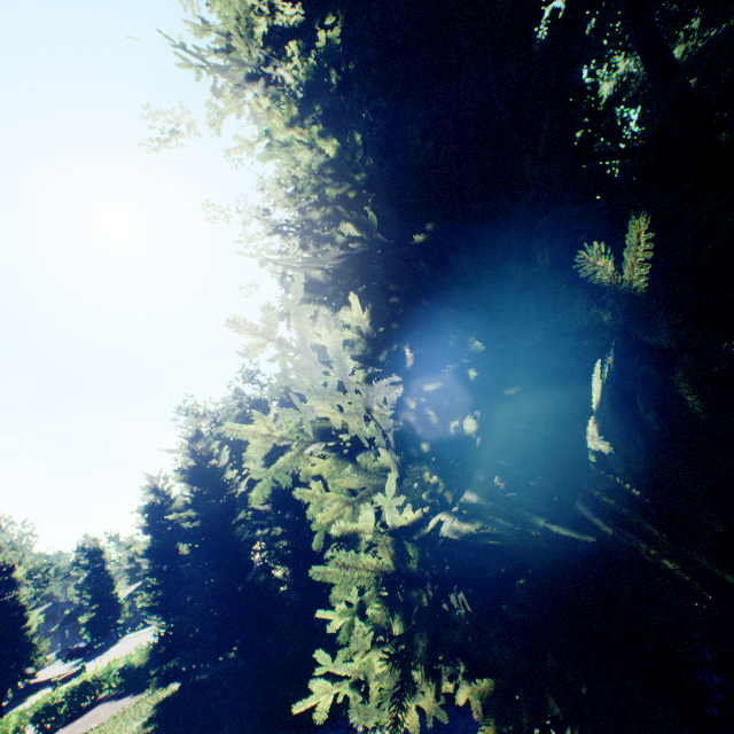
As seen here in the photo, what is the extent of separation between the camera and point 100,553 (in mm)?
61750

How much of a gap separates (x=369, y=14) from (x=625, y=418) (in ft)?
24.5

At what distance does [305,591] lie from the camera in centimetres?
1672

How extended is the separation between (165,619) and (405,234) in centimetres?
2585

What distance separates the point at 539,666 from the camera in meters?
3.86

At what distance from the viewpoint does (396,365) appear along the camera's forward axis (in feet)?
16.3

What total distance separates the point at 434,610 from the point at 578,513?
63.7 inches

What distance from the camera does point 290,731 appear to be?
1185 cm

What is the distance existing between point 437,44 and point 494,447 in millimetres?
6687

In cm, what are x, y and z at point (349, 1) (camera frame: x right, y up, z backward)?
(-28, 584, -587)

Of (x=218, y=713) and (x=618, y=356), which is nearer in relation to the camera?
(x=618, y=356)

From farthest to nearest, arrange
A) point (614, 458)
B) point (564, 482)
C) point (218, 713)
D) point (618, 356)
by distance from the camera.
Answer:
point (218, 713) → point (564, 482) → point (614, 458) → point (618, 356)

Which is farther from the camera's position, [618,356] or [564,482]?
[564,482]

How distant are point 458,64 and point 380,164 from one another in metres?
1.62

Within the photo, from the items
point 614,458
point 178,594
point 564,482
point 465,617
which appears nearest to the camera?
point 614,458

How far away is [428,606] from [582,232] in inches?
237

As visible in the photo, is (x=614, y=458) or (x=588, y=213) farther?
(x=588, y=213)

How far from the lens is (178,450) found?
22297 mm

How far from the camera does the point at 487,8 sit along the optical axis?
5094mm

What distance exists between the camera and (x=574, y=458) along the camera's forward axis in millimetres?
4051

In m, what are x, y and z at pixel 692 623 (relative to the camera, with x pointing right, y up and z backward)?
(3.79, -2.98, -4.27)

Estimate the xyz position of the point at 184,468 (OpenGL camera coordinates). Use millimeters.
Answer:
(-10561, -5860, -21188)

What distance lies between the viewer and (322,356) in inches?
760
